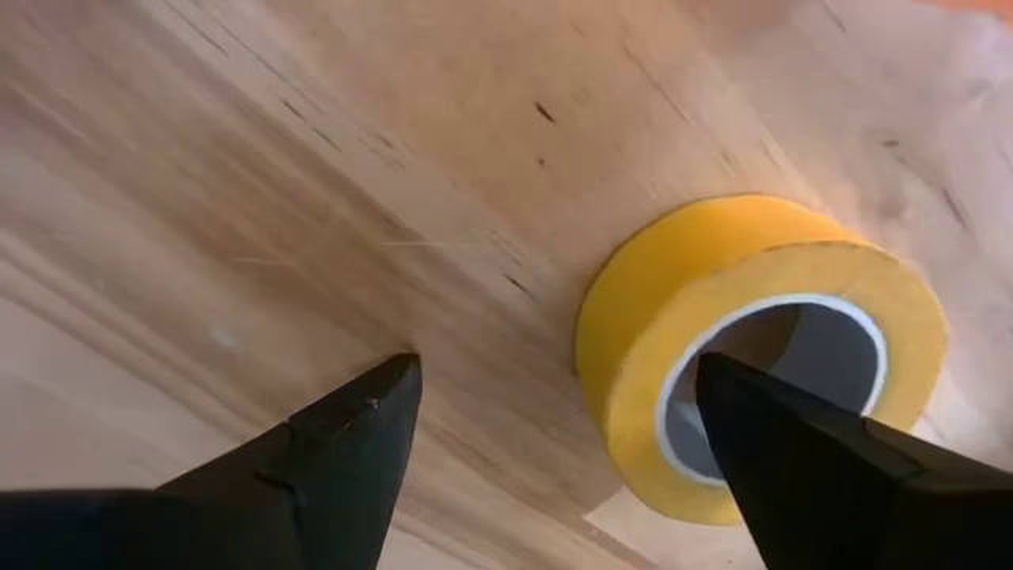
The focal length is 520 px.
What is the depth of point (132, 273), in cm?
8.8
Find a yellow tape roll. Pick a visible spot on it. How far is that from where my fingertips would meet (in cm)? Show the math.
Where the fingertips would meet: at (565, 373), depth ≈ 10.9 cm
Yellow tape roll: at (744, 263), depth ≈ 7.4 cm
Forward = object depth - fingertip depth = 7.4 - 10.9 = -3.5 cm
Right of the fingertips ≈ 2.3 cm
Down from the fingertips ≈ -2.2 cm
Distance = √(forward² + right² + down²) = √((-3.5)² + 2.3² + (-2.2)²) = 4.7 cm
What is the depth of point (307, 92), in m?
0.078
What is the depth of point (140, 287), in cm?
8.9
